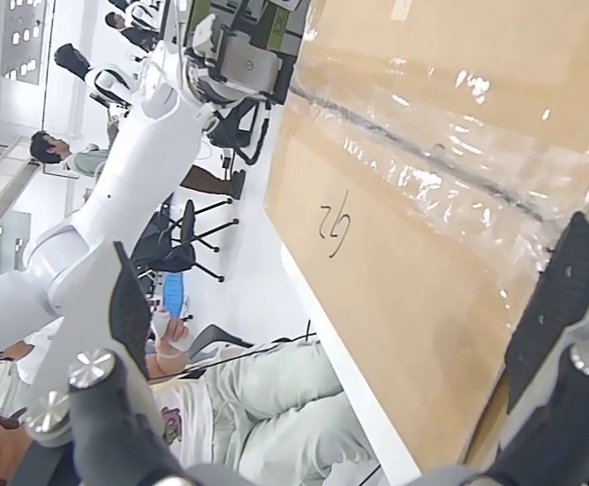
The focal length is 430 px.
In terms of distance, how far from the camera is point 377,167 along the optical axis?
0.221 metres

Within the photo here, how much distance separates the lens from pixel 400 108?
0.667ft

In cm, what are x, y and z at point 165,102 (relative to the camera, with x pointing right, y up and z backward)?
(-15.1, 16.1, -49.3)

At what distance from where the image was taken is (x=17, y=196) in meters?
5.915

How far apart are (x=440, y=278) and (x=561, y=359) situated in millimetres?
93

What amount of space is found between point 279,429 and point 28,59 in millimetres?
6864

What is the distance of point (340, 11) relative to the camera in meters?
0.282

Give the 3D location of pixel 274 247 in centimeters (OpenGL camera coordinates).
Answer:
(-14.9, -3.6, -270.6)

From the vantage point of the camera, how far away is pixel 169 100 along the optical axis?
491 mm

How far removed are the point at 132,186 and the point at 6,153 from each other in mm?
6878

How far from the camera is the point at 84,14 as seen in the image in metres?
5.915

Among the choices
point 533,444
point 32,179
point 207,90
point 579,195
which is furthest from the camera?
point 32,179

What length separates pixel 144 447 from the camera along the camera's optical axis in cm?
7.1

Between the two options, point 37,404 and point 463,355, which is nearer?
point 37,404

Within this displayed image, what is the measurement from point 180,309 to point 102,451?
14.543ft

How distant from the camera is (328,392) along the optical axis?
88.7 centimetres

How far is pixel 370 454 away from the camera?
0.804 meters

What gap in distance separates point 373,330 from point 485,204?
3.87 inches

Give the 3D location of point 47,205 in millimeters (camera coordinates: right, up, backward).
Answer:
(-3391, 509, -6063)

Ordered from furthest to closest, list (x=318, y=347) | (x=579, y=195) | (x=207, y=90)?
(x=318, y=347) → (x=207, y=90) → (x=579, y=195)

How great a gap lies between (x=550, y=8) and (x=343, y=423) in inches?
31.73

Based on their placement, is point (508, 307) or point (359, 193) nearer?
point (508, 307)
